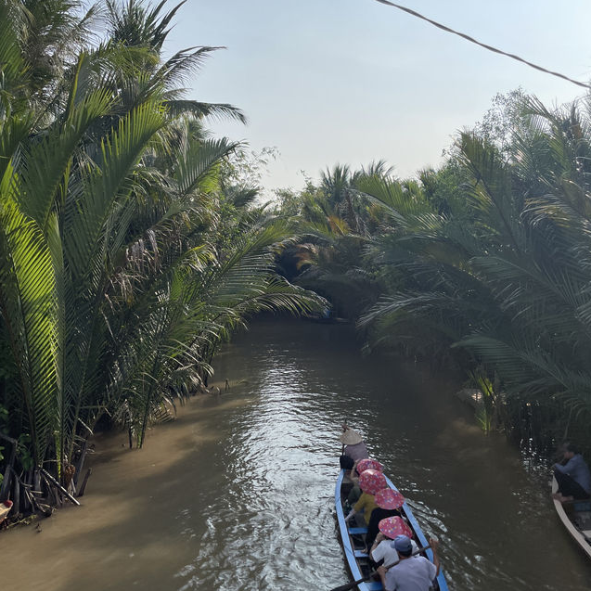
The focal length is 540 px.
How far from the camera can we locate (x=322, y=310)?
37.4 ft

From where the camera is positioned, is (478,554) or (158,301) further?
(158,301)

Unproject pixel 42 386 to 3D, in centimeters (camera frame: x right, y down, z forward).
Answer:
(-330, 118, 706)

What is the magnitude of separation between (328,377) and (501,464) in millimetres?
7751

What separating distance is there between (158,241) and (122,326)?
1.55m

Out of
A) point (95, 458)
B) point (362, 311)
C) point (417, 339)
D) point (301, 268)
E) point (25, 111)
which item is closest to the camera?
point (25, 111)

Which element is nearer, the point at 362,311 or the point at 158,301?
the point at 158,301

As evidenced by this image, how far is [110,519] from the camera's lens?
790 centimetres

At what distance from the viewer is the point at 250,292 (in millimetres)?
10462

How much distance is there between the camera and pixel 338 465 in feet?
33.0

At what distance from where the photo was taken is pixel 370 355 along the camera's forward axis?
66.6 ft

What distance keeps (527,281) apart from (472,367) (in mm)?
6128

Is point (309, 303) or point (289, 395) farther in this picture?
point (289, 395)

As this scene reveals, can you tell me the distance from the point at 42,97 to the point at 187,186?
3663 mm

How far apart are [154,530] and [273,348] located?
14588mm

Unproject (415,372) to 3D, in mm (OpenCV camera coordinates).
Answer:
(3837, 2468, 17370)

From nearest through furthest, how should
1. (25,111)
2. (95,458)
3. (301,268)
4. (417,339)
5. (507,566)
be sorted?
(507,566) → (25,111) → (95,458) → (417,339) → (301,268)

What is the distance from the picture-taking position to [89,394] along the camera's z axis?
858cm

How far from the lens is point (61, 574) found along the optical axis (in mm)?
6515

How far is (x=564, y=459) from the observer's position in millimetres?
7916

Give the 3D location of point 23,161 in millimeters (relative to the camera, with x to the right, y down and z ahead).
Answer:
(-3944, -1939, 7868)

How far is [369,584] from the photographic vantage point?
5.70 metres

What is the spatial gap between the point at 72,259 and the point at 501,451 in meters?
8.34
